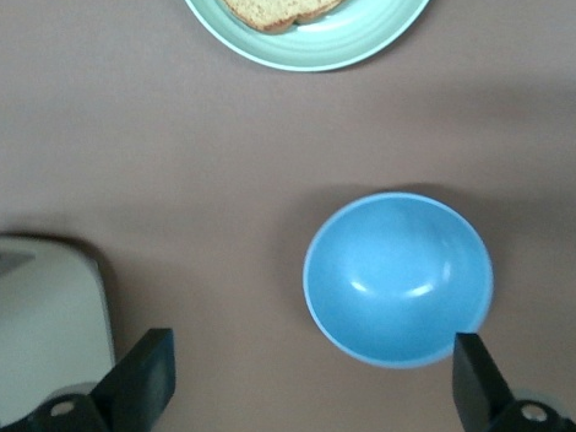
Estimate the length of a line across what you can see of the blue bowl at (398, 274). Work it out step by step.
Physical span ≈ 13.5 cm
Opposite edges: (304, 280), (492, 280)
Span in pixels = 492 - 304 = 188 px
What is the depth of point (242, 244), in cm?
40.2
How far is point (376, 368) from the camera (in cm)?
41.8
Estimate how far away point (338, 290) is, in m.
0.379
